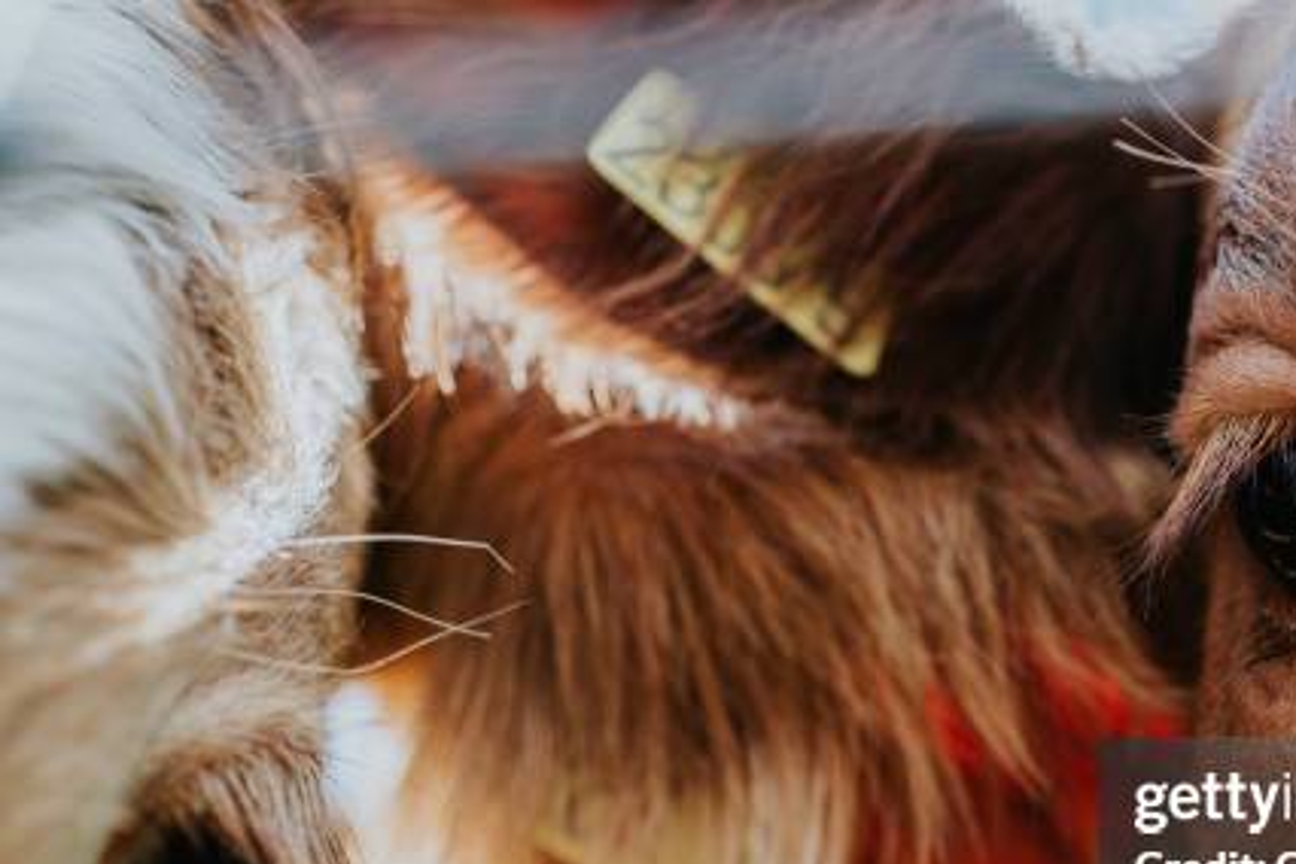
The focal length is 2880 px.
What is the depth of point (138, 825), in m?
0.400
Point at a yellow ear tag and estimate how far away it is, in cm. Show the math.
Pixel: (725, 220)
Endpoints: (616, 108), (877, 369)
Apparent size = √((877 - 616)² + (369 - 108)²) = 369 px
Real size ≈ 6.0 cm
Depth = focal length · real size / apparent size = 2880 · 6.0 / 369 = 46.8 cm
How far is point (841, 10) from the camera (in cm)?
46.9
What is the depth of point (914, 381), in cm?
49.1
